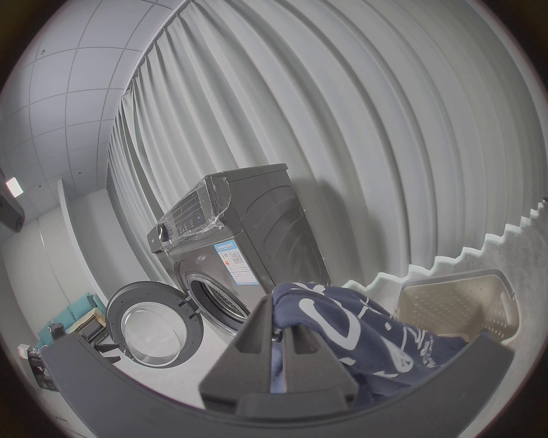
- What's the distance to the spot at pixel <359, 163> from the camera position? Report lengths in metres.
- 0.654 meters
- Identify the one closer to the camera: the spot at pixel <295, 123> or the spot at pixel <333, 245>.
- the spot at pixel <295, 123>
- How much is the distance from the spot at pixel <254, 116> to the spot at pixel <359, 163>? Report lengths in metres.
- 0.596 meters
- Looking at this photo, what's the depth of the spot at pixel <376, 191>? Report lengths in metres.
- 0.646 meters
